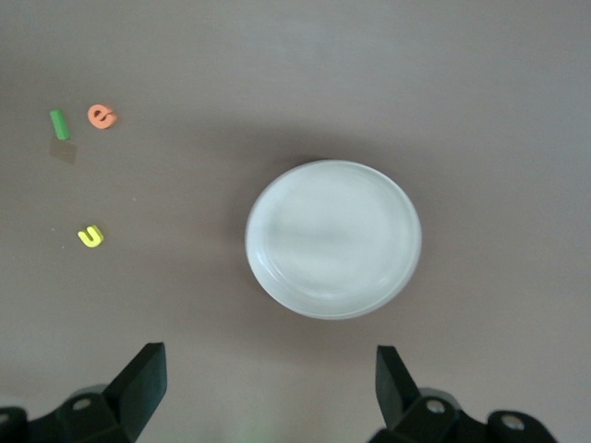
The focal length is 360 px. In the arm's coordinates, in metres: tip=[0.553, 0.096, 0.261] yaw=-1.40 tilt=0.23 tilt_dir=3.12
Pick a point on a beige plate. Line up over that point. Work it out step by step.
Beige plate: at (332, 238)
Going straight down, the gripper lands at: (295, 199)
Gap right in the image ≈ 0.043 m
Gap up in the image ≈ -0.049 m
Image right, in the arm's axes = (cos(yaw), sin(yaw)) = (cos(-1.40), sin(-1.40)) = (0.170, -0.985)
Image up, in the arm's axes = (-sin(yaw), cos(yaw)) = (0.985, 0.170)
Move = gap right × image right + gap up × image up = 0.043 × (0.170, -0.985) + (-0.049) × (0.985, 0.170) = (-0.041, -0.051) m
Target = tip + move = (0.553, 0.096) + (-0.041, -0.051) = (0.512, 0.045) m
Length of the move = √((-0.041)² + (-0.051)²) = 0.065 m
Lined up before the move (within 0.02 m)? 0.065 ≥ 0.02, so no
